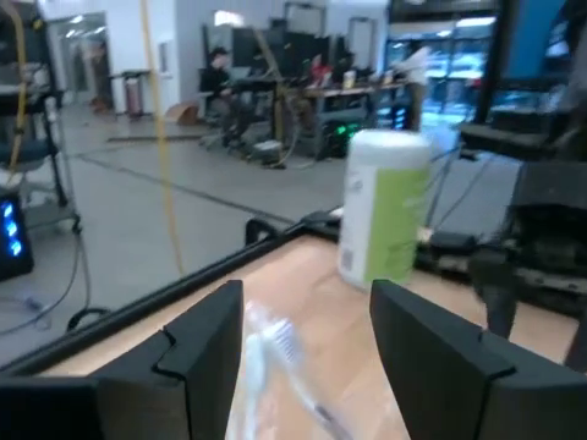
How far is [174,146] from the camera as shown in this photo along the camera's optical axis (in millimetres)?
5266

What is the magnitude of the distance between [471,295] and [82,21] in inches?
252.60

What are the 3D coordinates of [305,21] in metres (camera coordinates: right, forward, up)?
(0.141, 5.190, 2.592)

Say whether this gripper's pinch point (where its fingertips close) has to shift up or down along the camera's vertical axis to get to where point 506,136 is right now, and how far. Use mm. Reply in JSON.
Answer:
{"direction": "up", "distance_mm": 232}

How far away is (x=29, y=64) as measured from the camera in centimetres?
220.5

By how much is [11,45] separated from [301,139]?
3.351 m

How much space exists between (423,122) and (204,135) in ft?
9.348

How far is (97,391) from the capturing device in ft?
0.113

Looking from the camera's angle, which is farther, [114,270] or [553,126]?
[114,270]

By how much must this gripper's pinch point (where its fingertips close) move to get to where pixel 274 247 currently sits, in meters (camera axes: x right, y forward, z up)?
(-0.038, 0.582, -0.028)

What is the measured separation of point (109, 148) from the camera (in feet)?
16.607

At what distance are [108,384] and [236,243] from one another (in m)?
2.649

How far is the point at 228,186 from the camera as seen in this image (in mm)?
3857

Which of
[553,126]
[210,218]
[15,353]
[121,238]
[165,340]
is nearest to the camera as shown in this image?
[165,340]

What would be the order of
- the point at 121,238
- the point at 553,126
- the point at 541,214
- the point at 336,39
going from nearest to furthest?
1. the point at 541,214
2. the point at 553,126
3. the point at 121,238
4. the point at 336,39

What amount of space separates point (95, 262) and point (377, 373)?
7.574ft

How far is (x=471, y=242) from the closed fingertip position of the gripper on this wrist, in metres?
0.256

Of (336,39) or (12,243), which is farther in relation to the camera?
(336,39)

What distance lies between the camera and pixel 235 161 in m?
4.757

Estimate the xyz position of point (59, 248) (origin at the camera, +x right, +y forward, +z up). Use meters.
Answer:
(-1.548, 2.507, -0.190)

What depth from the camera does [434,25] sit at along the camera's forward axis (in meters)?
4.933

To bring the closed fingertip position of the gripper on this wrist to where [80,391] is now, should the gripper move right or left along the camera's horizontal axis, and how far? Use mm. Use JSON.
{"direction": "left", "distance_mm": 22}

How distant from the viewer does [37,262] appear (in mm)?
2320

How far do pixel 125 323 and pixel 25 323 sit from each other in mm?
1734

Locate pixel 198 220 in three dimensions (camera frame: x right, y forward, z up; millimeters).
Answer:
(-737, 3023, -5)

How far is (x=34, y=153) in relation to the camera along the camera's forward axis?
2799mm

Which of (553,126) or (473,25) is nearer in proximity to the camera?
(553,126)
